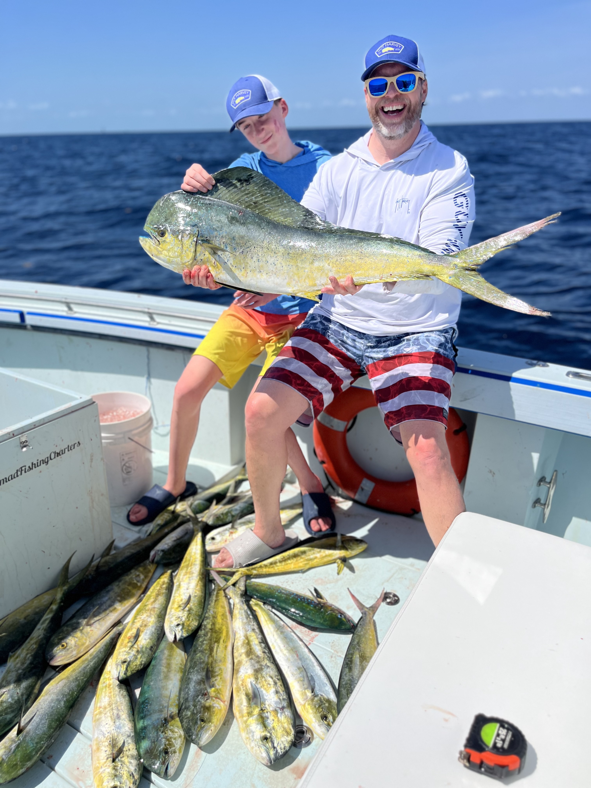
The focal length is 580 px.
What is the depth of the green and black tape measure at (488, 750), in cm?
103.8
